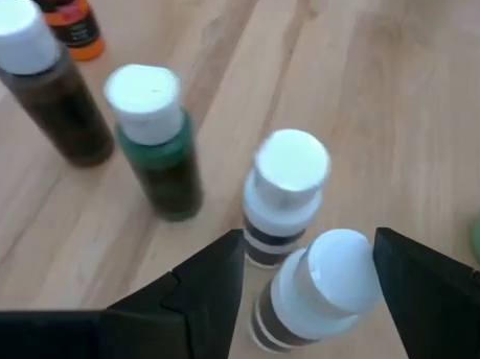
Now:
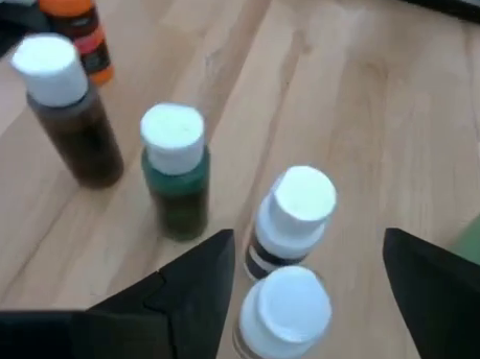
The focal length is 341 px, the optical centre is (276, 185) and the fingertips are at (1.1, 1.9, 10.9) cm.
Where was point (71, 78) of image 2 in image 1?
[37, 42]
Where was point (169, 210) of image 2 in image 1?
[154, 185]
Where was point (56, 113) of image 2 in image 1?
[27, 82]
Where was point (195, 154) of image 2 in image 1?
[170, 121]
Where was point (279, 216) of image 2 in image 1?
[264, 186]
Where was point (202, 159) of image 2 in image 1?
[182, 126]
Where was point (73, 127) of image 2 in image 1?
[48, 98]
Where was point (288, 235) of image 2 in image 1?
[278, 210]
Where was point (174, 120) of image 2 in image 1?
[142, 81]
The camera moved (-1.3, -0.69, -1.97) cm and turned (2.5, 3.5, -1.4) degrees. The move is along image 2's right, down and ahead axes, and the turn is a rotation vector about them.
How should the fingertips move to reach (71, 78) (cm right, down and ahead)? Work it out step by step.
Same point in image 1: (37, 42)
Lens distortion: small
Without the rotation = (37, 42) rotated by (-2.5, -3.5, 1.4) degrees = (13, 47)
Parallax in x = 13 - 71 = -58 px
Pixels from centre = 13 - 276 = -263 px
Depth = (focal length × move right - pixels from centre × move ahead) / parallax = (341 × (-1.3) - (-263) × (-1.97)) / (-58) = (-443.3 - 518.11) / (-58) = -961.41 / (-58) = 16.6 cm
Right of the camera = (x - centre x) × depth / focal length = (71 - 276) × 16.6 / 341 = -10.0 cm
Down from the camera = (y - centre y) × depth / focal length = (78 - 185) × 16.6 / 341 = -5.2 cm
Offset = (right, down, depth) - fingertips = (-10.0, -5.2, 16.6) - (1.1, 1.9, 10.9) = (-11.1, -7.1, 5.7) cm
If I closed now, would that point be between the fingertips? no
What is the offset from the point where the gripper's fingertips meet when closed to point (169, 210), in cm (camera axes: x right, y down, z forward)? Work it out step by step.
Same point in image 1: (154, 185)
Lens distortion: small
Without the rotation = (154, 185) rotated by (-2.5, -3.5, 1.4) degrees = (130, 197)
Parallax in x = 130 - 169 = -39 px
Pixels from centre = 130 - 276 = -146 px
Depth = (focal length × move right - pixels from centre × move ahead) / parallax = (341 × (-1.3) - (-146) × (-1.97)) / (-39) = (-443.3 - 287.62) / (-39) = -730.92 / (-39) = 18.7 cm
Right of the camera = (x - centre x) × depth / focal length = (169 - 276) × 18.7 / 341 = -5.9 cm
Down from the camera = (y - centre y) × depth / focal length = (210 - 185) × 18.7 / 341 = 1.4 cm
Offset = (right, down, depth) - fingertips = (-5.9, 1.4, 18.7) - (1.1, 1.9, 10.9) = (-7.0, -0.5, 7.8) cm
If I closed now, would that point be between the fingertips? no
